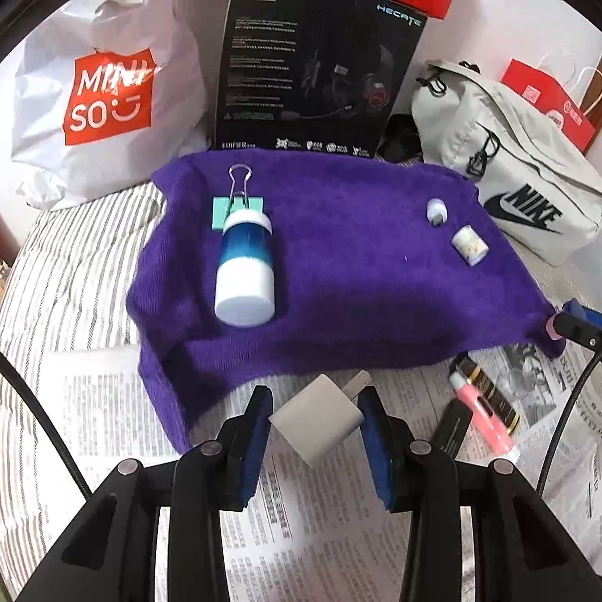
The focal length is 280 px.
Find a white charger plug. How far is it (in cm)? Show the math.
Location: (319, 424)
Opposite edges: (308, 384), (350, 434)
Apparent size = √((350 − 308)² + (434 − 384)²) = 65 px
True size ≈ 2.4 cm
Depth = focal length × true size ÷ apparent size = 280 × 2.4 ÷ 65 = 10.3 cm
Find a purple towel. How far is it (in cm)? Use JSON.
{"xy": [342, 297], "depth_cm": 20.4}
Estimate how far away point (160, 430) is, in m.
0.14
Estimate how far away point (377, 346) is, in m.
0.19
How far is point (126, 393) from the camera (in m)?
0.14
